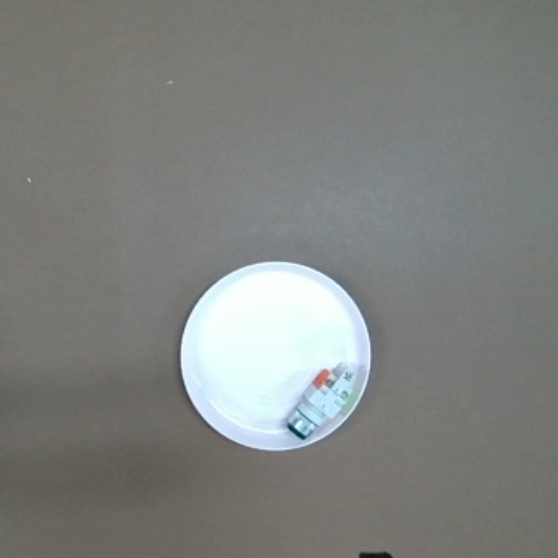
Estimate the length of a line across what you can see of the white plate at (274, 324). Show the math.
True size: about 18.5 cm
Edge pixels: (275, 262), (275, 450)
Size in the image = 450 - 262 = 188 px
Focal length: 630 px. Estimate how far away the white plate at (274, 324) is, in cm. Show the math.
Depth = focal length * true size / size in the image = 630 * 18.5 / 188 = 62.0 cm
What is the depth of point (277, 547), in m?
0.644
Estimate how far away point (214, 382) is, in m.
0.625
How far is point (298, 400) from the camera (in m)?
0.626
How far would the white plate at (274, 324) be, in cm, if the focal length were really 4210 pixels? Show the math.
Depth = focal length * true size / size in the image = 4210 * 18.5 / 188 = 414.3 cm
